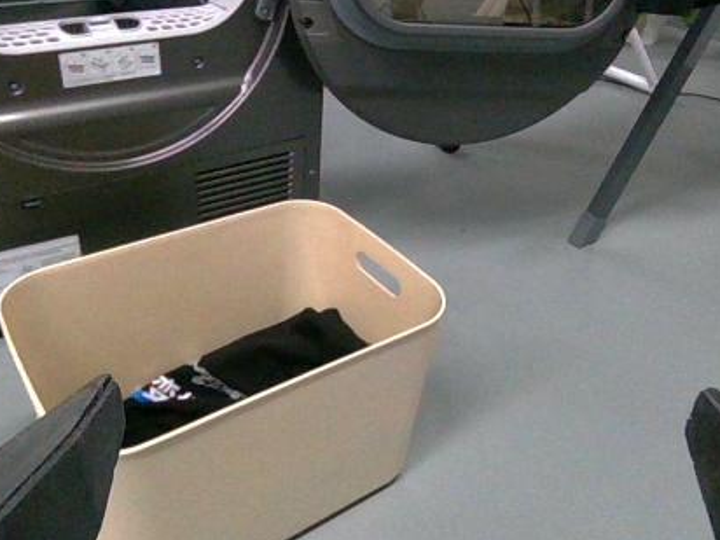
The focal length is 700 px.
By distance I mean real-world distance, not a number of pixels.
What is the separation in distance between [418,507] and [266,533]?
0.578ft

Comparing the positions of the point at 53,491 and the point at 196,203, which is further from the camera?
the point at 196,203

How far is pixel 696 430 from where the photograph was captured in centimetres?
10.1

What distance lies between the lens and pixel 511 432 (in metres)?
0.857

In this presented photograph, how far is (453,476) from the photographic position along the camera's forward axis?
78.4 centimetres

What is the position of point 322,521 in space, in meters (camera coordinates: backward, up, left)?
(-0.709, -0.257, 0.039)

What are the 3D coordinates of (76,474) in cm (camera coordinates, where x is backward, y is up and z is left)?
(-8.4, -2.5, 3.5)

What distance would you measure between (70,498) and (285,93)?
939 mm

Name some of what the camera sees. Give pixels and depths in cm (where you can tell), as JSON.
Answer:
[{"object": "hamper", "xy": [250, 423]}, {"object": "dark grey dryer", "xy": [41, 56], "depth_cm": 80.9}]

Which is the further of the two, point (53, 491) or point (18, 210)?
point (18, 210)

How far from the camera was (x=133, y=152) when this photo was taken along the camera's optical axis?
0.906 m

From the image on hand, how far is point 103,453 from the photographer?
93mm

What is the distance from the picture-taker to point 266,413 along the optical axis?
1.820 ft

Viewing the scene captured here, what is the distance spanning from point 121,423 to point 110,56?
33.20 inches

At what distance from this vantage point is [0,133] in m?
0.807

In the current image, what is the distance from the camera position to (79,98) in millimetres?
847

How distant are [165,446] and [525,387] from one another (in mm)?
567
